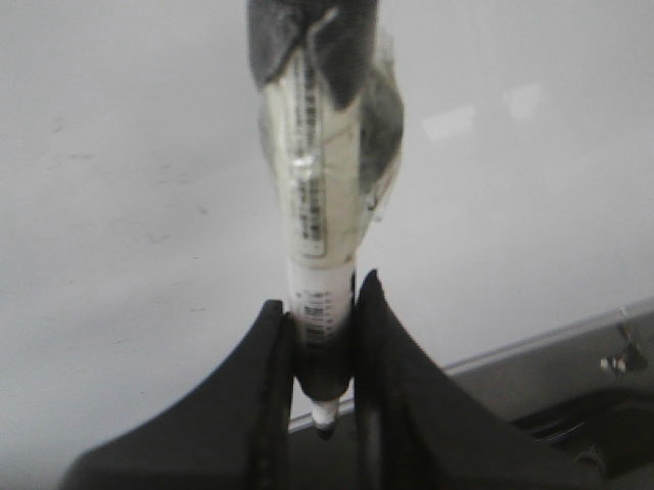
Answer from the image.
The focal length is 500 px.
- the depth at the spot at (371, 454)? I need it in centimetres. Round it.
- approximately 9 cm
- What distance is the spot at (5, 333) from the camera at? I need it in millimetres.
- approximately 250 mm
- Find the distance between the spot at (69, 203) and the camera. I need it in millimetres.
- approximately 210 mm
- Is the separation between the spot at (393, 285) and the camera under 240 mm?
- no
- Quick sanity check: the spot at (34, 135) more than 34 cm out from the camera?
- no
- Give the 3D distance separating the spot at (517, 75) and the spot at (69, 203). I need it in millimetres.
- approximately 198 mm
